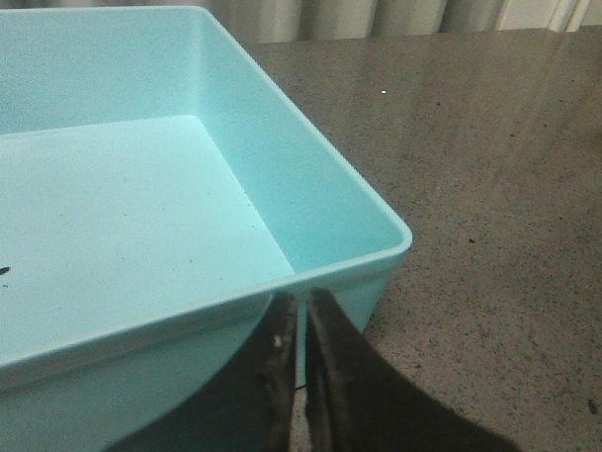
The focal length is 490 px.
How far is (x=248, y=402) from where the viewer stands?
66mm

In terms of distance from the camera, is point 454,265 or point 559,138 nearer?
point 454,265

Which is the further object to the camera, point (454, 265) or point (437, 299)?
point (454, 265)

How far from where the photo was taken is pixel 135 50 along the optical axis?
38.6cm

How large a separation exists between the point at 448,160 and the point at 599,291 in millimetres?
179

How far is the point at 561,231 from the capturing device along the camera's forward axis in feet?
1.38

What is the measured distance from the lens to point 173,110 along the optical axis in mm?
433

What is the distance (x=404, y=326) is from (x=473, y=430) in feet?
0.86

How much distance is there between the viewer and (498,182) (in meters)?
0.47

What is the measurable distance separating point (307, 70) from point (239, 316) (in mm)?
475

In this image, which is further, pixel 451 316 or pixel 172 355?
pixel 451 316

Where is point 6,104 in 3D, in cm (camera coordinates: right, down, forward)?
(-22.6, -9.3, 37.5)

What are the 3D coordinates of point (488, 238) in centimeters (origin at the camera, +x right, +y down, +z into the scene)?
(15.2, 1.0, 39.6)

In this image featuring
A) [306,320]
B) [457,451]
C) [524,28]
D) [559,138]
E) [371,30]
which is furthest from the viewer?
[524,28]

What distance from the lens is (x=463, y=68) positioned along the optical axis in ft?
2.23

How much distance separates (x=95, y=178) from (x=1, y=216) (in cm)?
6.7

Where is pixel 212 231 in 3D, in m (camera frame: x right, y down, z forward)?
(-0.062, 0.004, 0.339)

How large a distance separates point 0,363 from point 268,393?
0.388 feet

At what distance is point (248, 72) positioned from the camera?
32.9cm

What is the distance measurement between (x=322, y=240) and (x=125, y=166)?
19.0cm

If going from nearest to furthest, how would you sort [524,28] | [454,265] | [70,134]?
[454,265] < [70,134] < [524,28]

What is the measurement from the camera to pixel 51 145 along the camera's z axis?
38.7 centimetres

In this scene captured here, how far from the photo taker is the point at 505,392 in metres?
0.29
